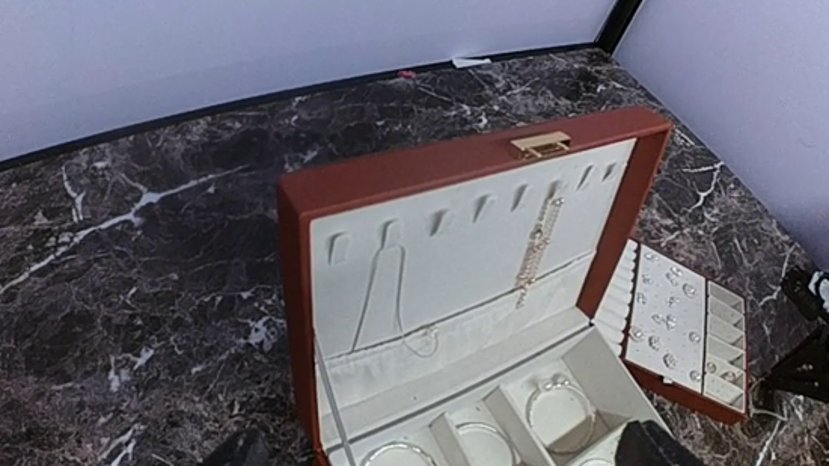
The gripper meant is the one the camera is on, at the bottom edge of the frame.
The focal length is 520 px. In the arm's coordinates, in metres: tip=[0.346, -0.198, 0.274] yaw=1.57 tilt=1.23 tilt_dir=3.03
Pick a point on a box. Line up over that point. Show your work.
Box: pixel (466, 398)
Where the gripper would land: below the picture
Error right in the picture ≈ 0.081 m
Error up in the picture ≈ 0.104 m
Picture right, in the arm's axes = (cos(yaw), sin(yaw)) = (cos(1.57), sin(1.57)) = (0.001, 1.000)
Picture up, in the arm's axes = (-sin(yaw), cos(yaw)) = (-1.000, 0.001)
Move = error right × picture right + error up × picture up = 0.081 × (0.001, 1.000) + 0.104 × (-1.000, 0.001) = (-0.104, 0.081) m
Target = tip + move = (0.346, -0.198) + (-0.104, 0.081) = (0.242, -0.117) m
Distance to move = √((-0.104)² + 0.081²) = 0.132 m
Lined up before the move (within 0.02 m)? 0.132 ≥ 0.02, so no
